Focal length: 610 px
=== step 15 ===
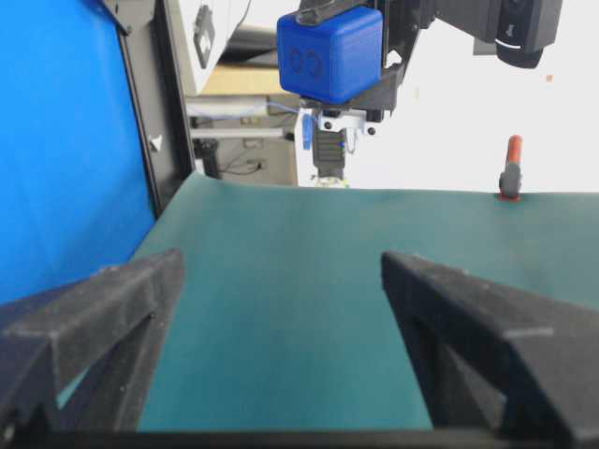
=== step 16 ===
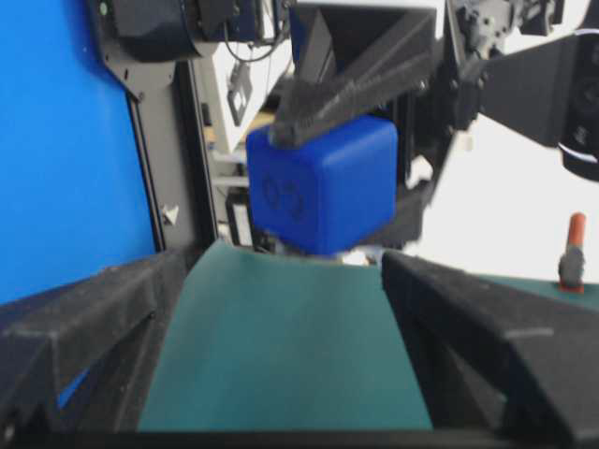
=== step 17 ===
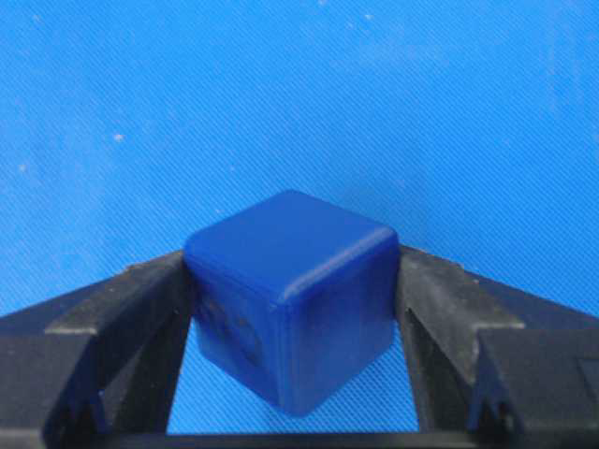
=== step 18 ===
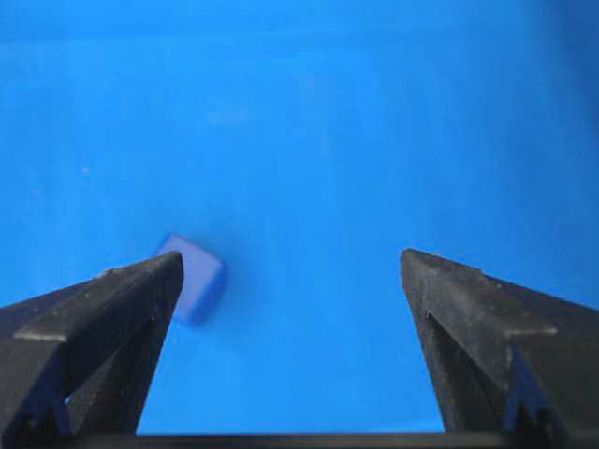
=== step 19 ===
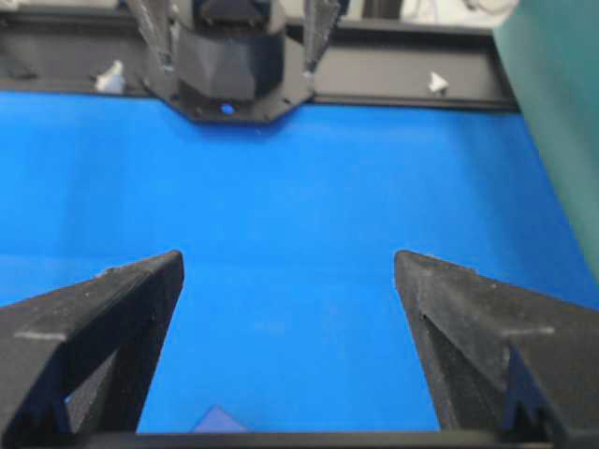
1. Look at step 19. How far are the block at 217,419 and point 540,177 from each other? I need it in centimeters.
Around 45.3 cm
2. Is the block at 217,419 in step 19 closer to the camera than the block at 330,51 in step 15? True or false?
False
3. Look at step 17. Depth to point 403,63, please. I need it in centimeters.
Around 21.2 cm
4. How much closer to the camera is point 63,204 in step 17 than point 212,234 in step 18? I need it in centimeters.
19.2 cm
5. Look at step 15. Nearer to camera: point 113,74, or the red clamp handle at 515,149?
Point 113,74
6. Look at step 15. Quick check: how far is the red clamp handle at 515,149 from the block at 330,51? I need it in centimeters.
Around 75.0 cm
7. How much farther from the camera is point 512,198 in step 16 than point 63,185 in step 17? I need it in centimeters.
236.4 cm
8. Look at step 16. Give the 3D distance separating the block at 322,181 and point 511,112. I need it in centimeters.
Around 14.7 cm
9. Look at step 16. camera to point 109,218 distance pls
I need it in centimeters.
Around 62.9 cm
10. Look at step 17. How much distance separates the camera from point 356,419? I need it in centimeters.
Around 17.9 cm
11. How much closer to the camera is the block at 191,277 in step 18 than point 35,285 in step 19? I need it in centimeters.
16.7 cm
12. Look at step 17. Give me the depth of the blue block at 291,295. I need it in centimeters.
Around 12.3 cm
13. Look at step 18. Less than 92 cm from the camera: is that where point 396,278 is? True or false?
True
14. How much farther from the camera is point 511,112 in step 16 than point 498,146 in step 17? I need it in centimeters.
9.5 cm
